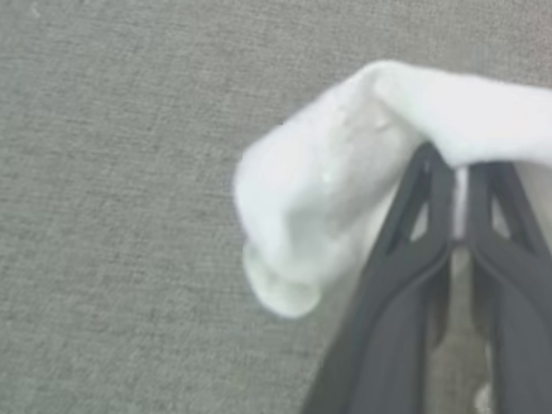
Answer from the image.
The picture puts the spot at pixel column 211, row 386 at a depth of 0.183 m.
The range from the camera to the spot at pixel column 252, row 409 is 0.180 m.
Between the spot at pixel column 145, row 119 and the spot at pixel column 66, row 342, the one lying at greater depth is the spot at pixel column 145, row 119.
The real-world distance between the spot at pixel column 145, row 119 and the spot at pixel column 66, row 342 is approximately 0.074 m.
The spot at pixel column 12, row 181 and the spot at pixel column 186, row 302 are 0.068 m apart.
